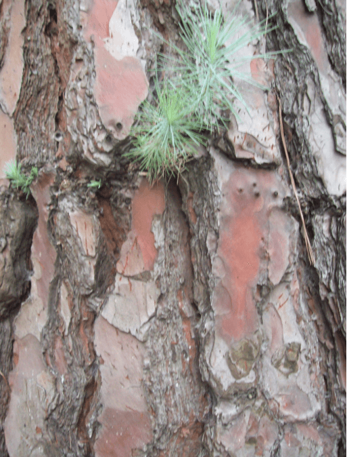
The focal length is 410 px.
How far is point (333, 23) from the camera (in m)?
0.441
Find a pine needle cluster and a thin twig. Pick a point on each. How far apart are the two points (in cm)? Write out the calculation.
Pine needle cluster: at (19, 177), depth ≈ 46.7 cm
Thin twig: at (295, 191), depth ≈ 44.1 cm
Difference in the image plane ≈ 30.4 cm
Depth difference = 46.7 - 44.1 = 2.6 cm
Distance = √(difference in the image plane² + depth difference²) = √(30.4² + 2.6²) = 30.5 cm
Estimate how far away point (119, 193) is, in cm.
45.0
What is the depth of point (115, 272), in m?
0.454
